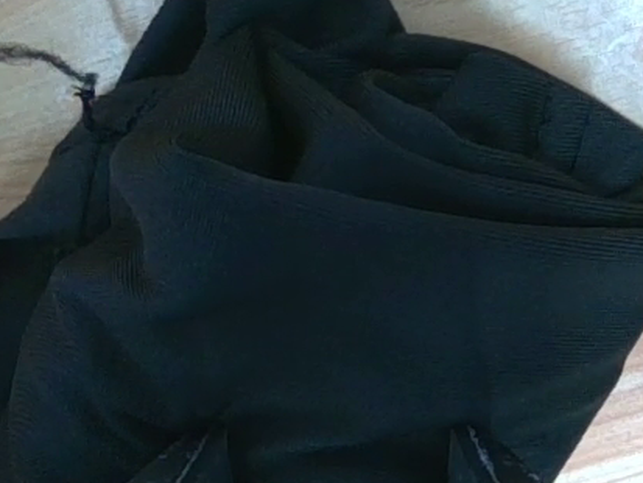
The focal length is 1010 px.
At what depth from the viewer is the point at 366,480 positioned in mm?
150

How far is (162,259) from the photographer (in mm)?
137

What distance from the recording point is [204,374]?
14.3 centimetres

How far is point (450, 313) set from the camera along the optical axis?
143 millimetres

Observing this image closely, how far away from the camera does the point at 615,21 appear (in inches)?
5.96

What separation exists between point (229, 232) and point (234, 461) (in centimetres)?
3.5

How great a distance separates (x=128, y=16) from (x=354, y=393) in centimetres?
6.6

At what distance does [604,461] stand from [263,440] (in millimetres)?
73

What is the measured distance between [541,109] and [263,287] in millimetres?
50

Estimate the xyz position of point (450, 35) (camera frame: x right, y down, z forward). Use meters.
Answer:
(0.019, -0.031, 0.154)

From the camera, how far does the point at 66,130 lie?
16.4 centimetres

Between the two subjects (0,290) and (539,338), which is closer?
(539,338)

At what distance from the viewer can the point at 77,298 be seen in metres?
0.142

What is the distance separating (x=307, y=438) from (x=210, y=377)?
0.017 meters

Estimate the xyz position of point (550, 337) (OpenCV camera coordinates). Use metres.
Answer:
(0.034, 0.014, 0.146)

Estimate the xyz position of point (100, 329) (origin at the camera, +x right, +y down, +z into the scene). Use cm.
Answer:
(-3.1, 1.3, 14.2)

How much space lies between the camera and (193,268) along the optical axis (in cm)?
13.7

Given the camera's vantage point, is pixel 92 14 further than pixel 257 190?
Yes

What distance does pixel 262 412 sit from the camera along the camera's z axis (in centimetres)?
14.5

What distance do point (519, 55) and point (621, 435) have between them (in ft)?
0.242
